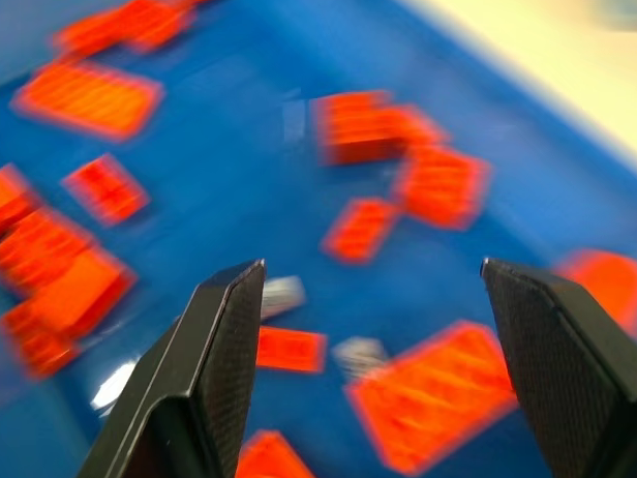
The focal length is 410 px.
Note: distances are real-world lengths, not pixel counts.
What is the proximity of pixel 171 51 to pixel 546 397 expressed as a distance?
257 millimetres

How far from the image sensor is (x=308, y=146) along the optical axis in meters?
0.217

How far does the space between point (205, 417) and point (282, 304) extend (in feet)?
0.375

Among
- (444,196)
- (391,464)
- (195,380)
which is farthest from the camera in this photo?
(444,196)

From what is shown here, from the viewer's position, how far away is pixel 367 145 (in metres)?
0.204

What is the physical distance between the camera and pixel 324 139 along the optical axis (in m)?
0.219

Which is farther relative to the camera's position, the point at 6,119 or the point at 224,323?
the point at 6,119

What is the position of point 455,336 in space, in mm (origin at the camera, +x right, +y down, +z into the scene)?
(51, 37, 153)

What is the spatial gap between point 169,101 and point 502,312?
0.206 metres

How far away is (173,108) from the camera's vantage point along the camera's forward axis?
8.86 inches

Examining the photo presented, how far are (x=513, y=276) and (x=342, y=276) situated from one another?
0.331ft

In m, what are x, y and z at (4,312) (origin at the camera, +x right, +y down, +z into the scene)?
(-0.131, 0.031, 0.166)

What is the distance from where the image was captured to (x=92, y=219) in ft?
0.621

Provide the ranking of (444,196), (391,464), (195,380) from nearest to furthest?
(195,380)
(391,464)
(444,196)

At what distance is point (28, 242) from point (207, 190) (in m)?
0.082

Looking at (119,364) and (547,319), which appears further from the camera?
(119,364)

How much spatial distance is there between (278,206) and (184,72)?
0.351ft

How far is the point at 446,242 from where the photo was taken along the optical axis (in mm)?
194

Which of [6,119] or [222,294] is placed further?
[6,119]

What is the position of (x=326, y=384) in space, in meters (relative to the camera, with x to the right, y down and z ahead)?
(0.003, 0.056, 0.158)

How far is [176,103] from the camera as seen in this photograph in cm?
22.7

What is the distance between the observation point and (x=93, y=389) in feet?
0.514

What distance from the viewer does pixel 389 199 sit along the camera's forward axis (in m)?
0.204
